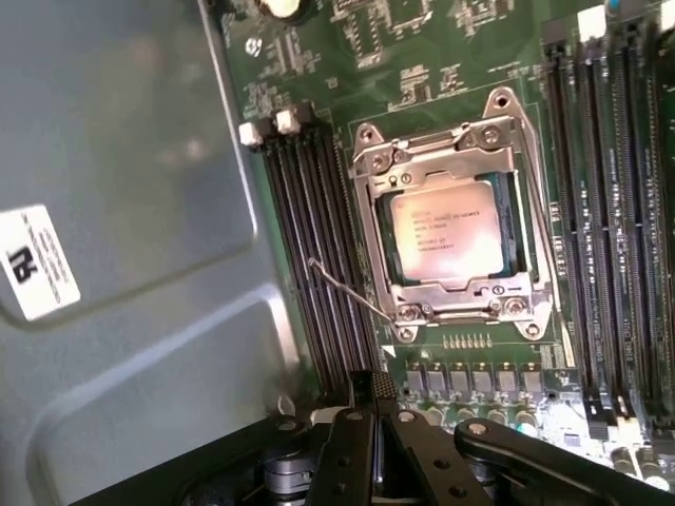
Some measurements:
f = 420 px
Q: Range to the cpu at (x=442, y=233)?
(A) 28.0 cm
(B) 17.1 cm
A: B
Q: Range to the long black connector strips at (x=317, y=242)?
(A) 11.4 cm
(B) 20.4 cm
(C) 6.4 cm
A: B
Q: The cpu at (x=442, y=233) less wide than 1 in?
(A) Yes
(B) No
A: B
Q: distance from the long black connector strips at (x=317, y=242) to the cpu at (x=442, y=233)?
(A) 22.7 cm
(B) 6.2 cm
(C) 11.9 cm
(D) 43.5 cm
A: B
